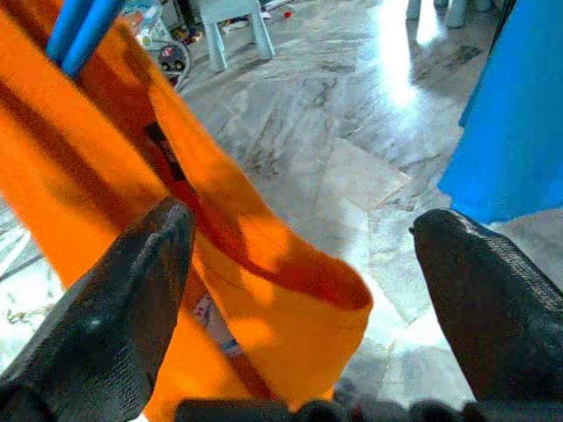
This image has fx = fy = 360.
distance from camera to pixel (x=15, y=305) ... 1046 millimetres
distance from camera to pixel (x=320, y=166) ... 1209 millimetres
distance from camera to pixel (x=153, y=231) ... 76 millimetres
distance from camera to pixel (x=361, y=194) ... 1092 millimetres
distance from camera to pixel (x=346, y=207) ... 1068 millimetres
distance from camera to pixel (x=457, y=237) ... 81 millimetres
